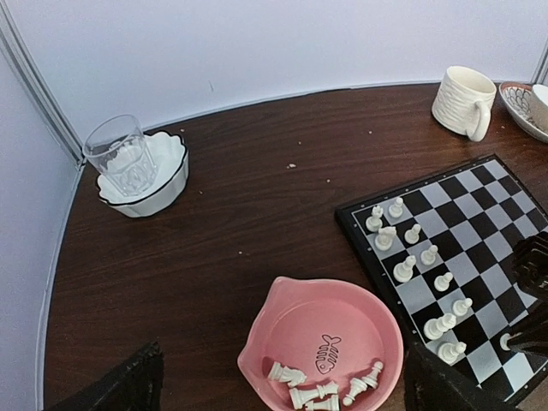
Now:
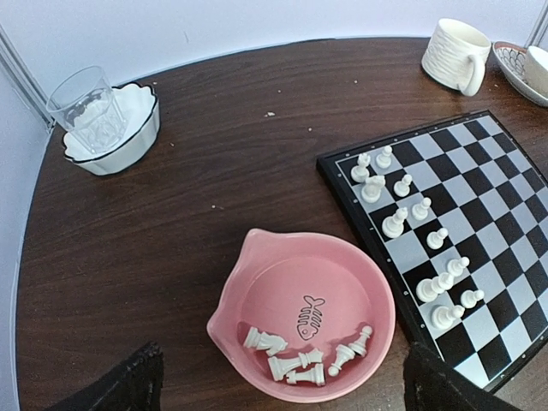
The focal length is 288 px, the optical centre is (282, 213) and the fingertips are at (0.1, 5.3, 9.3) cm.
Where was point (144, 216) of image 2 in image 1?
[175, 258]
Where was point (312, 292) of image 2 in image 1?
[330, 331]
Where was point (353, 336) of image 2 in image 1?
[366, 370]
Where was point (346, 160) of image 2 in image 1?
[361, 211]
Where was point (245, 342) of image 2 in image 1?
[269, 375]
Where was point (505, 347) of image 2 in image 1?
[508, 378]
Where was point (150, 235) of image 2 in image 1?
[181, 277]
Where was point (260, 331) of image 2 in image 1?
[282, 366]
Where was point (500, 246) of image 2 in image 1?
[503, 285]
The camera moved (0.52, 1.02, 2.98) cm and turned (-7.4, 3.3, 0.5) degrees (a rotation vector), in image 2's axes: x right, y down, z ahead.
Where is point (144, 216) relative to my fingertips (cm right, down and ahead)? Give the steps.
In image 1: (175, 258)
Lens distortion: too large to triangulate
Depth by eye ≈ 28.2 cm
Right of the camera ≈ -14.6 cm
Down from the camera ≈ 0.3 cm
From the fingertips = (right, down, depth) − fingertips = (-14.6, 0.3, 28.2) − (0.1, 5.3, 9.3) = (-14.7, -5.0, 18.9) cm
Between the fingers? no
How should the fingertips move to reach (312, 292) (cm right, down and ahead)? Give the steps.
In image 1: (330, 331)
Lens distortion: small
Corrected for the turn = (330, 331) rotated by (7.4, -3.3, -0.5) degrees = (312, 288)
Shift in y = 288 − 292 = -4 px, too small to triangulate
Depth by eye ≈ 22.9 cm
Right of the camera ≈ 2.5 cm
Down from the camera ≈ 6.4 cm
From the fingertips = (right, down, depth) − fingertips = (2.5, 6.4, 22.9) − (0.1, 5.3, 9.3) = (2.4, 1.1, 13.6) cm
Between the fingers? no
